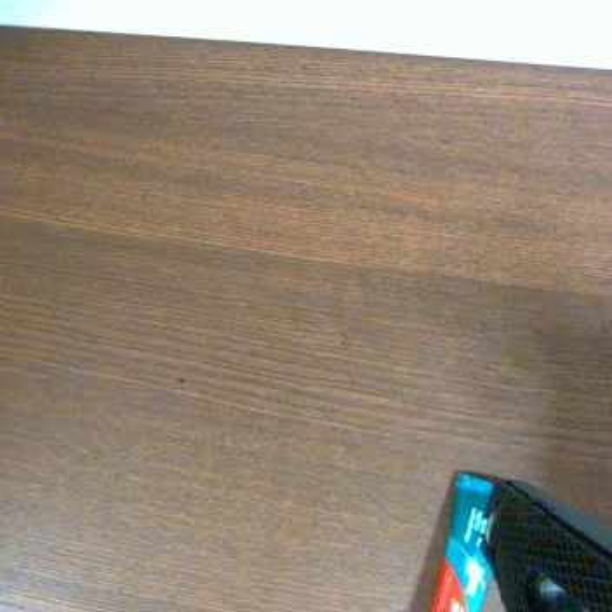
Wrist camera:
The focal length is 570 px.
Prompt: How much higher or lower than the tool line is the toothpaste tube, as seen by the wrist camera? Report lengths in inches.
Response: down 8.1

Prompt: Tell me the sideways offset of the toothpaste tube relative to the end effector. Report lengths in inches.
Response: right 5.5

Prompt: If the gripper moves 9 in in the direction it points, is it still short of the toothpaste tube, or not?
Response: no

